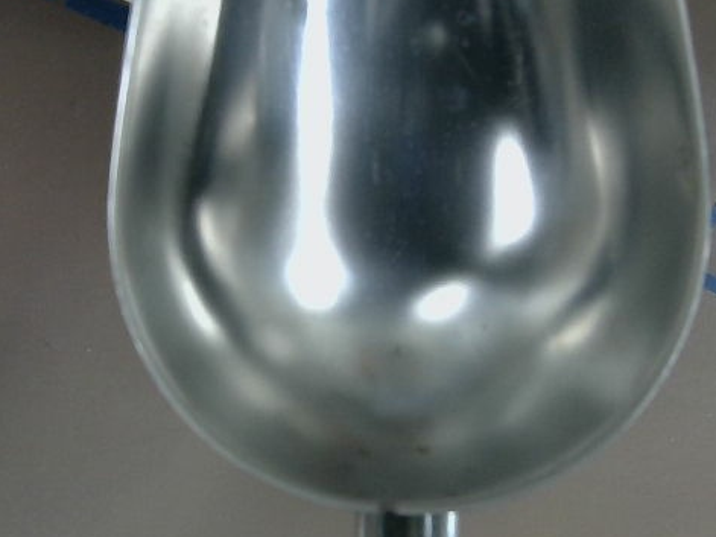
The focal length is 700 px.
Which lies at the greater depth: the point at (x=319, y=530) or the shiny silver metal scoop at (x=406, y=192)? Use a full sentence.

Seen from the camera, of the point at (x=319, y=530) and the shiny silver metal scoop at (x=406, y=192) the further one is the point at (x=319, y=530).

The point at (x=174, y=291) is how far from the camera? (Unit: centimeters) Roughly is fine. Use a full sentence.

The range from the camera to the point at (x=174, y=291) is 13cm.

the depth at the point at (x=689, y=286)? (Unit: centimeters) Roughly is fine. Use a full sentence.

The point at (x=689, y=286) lies at roughly 17cm from the camera.

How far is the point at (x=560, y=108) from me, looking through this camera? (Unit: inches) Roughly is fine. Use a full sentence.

The distance between the lens and the point at (x=560, y=108) is 6in.

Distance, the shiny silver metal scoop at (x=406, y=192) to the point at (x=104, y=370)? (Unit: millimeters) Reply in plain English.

Straight-line distance, the shiny silver metal scoop at (x=406, y=192) to the point at (x=104, y=370): 272mm.

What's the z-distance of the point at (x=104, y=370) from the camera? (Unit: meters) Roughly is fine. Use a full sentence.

From where the picture was taken, the point at (x=104, y=370) is about 0.36m away.

